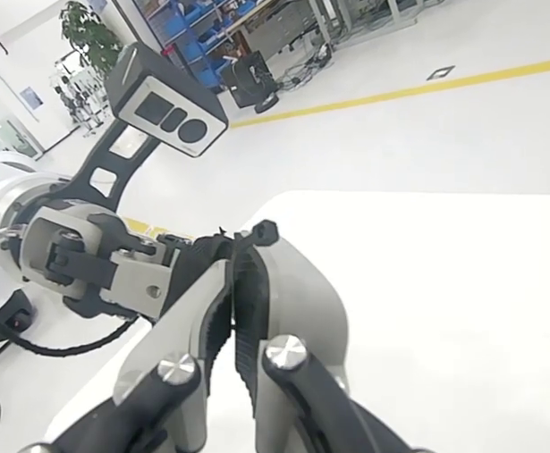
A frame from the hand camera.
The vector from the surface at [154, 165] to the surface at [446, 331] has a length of 163.1 inches.
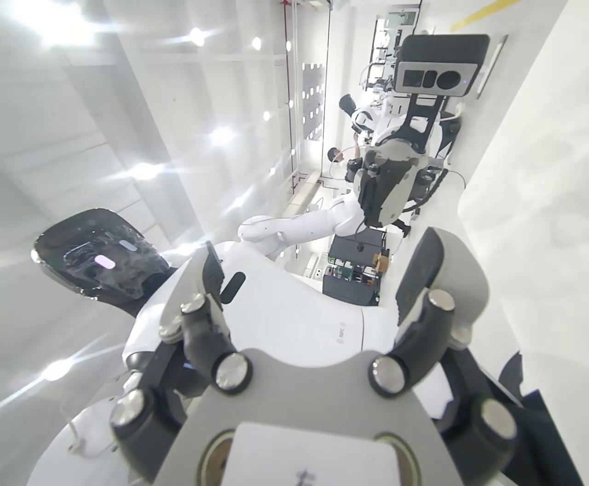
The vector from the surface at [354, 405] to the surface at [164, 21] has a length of 229.0 inches.
